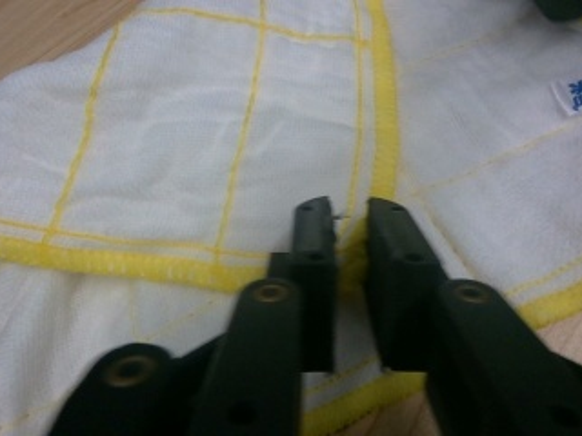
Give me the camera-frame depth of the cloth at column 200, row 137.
Roughly 12.3 cm.

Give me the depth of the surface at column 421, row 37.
Roughly 14.8 cm.

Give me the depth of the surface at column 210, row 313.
Roughly 10.6 cm.

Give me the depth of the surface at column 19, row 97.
Roughly 12.0 cm.

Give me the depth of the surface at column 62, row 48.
Roughly 18.4 cm.

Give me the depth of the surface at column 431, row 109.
Roughly 13.3 cm.

